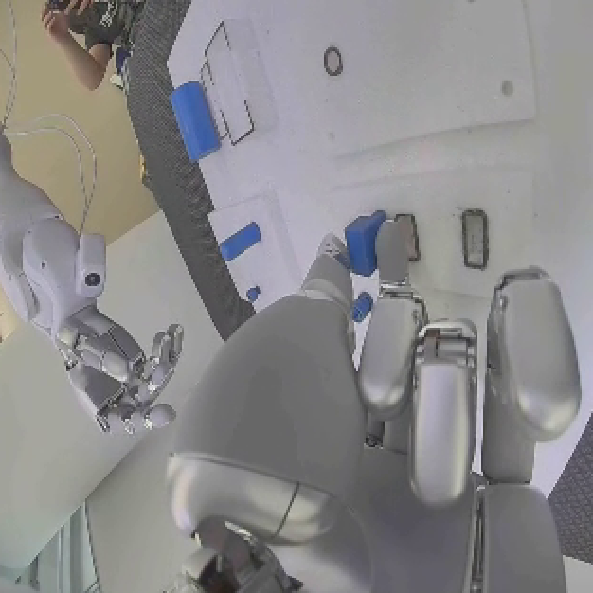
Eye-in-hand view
Report the point-to-point distance between pixel [152, 88] and pixel [146, 305]. Report lengths in centimetres.
Answer:
124.8 cm
depth check: pixel [514, 215] beyond pixel [472, 302]? (Y/N)
Answer:
N
What distance is pixel [146, 305] from the camera at in centimetres?
Answer:
138.0 cm
From where this photo was taken, how far away is pixel [514, 137] in centimetres?
Answer:
6.8 cm
i need the depth for pixel [364, 103]
Report lengths in centimetres.
Answer:
10.8 cm
Which is nearer to the camera, would you say: pixel [383, 196] or pixel [152, 88]?
Answer:
pixel [383, 196]
What is the true 3D distance from pixel [514, 137] to pixel [364, 103] in centimetres?
Answer:
6.9 cm
